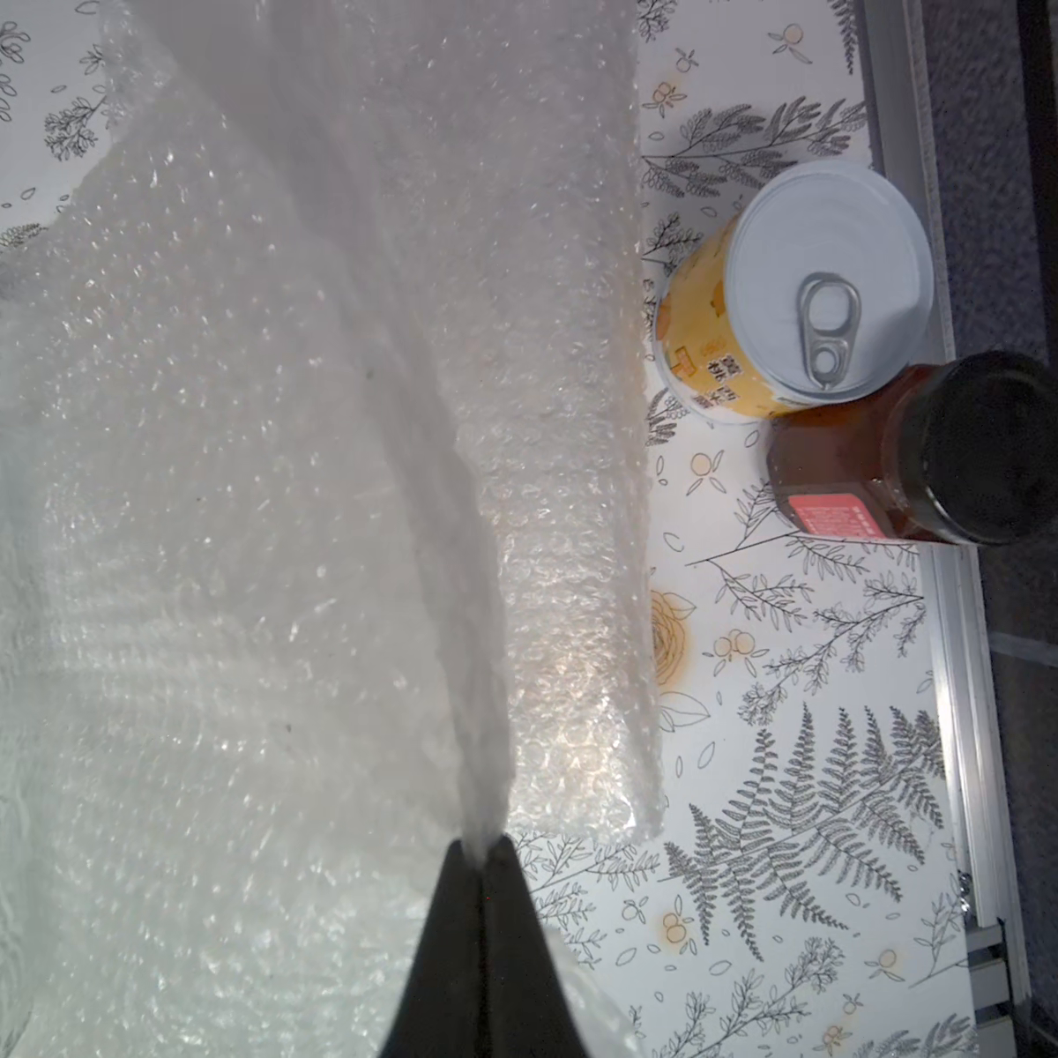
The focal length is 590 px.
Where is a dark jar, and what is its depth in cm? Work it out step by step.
Pixel: (944, 460)
Endpoints: (908, 367), (940, 541)
Size in pixels = √((940 − 908)² + (541 − 367)²) = 177 px
Physical size ≈ 5.7 cm
Depth = focal length × physical size ÷ size in pixels = 590 × 5.7 ÷ 177 = 19.0 cm
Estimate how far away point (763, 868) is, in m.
0.271
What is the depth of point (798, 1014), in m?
0.274
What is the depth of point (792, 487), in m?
0.240
